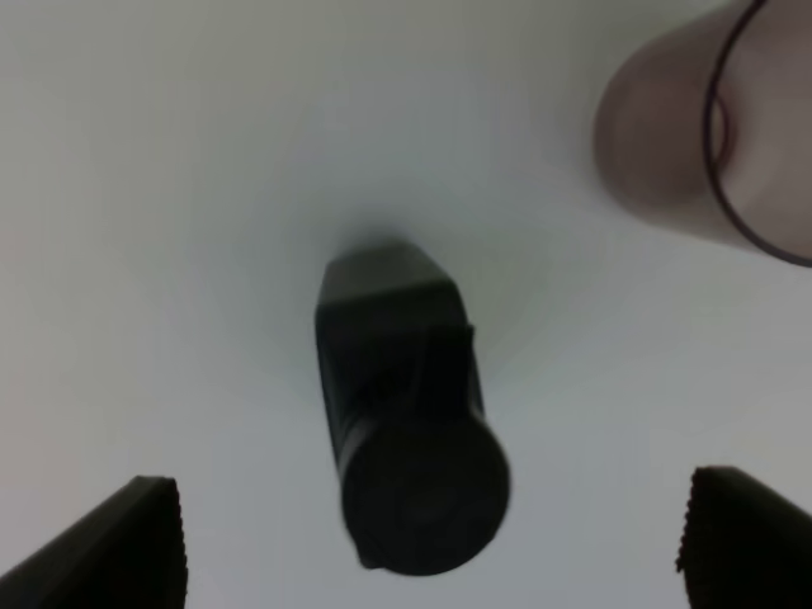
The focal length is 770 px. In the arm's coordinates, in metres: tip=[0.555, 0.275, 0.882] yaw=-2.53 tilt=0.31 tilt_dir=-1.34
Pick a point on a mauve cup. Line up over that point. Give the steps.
Mauve cup: pixel (703, 123)
Where the gripper would land: (431, 490)
Gap right in the picture ≈ 0.064 m
Gap up in the picture ≈ 0.064 m
Picture right, in the arm's axes = (cos(yaw), sin(yaw)) = (cos(-2.53), sin(-2.53)) = (-0.819, -0.574)
Picture up, in the arm's axes = (-sin(yaw), cos(yaw)) = (0.574, -0.819)
Move = gap right × picture right + gap up × picture up = 0.064 × (-0.819, -0.574) + 0.064 × (0.574, -0.819) = (-0.016, -0.089) m
Target = tip + move = (0.555, 0.275) + (-0.016, -0.089) = (0.539, 0.186) m
Distance to move = √((-0.016)² + (-0.089)²) = 0.090 m
Already lined up (within 0.02 m)? 0.090 ≥ 0.02, so no
